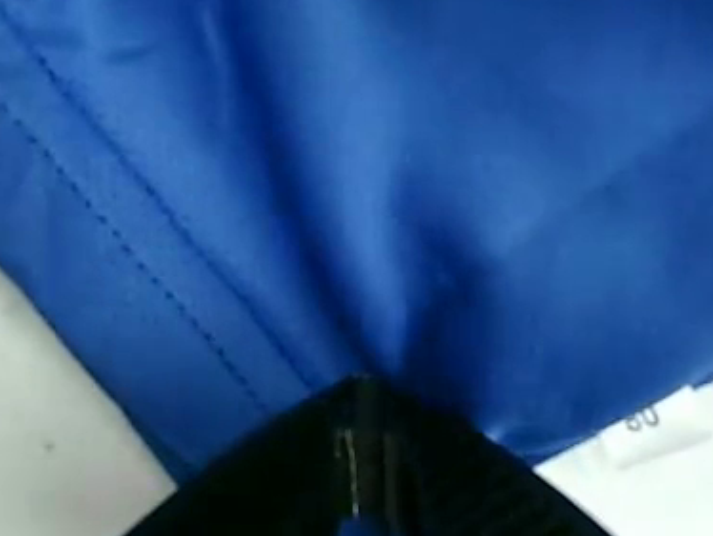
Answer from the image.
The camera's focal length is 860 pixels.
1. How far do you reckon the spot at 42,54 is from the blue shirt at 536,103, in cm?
6.9cm
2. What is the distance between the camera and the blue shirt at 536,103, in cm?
12.6cm
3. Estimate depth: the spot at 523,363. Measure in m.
0.128m
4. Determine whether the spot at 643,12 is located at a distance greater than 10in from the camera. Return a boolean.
False
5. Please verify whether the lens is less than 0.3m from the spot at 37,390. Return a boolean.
True
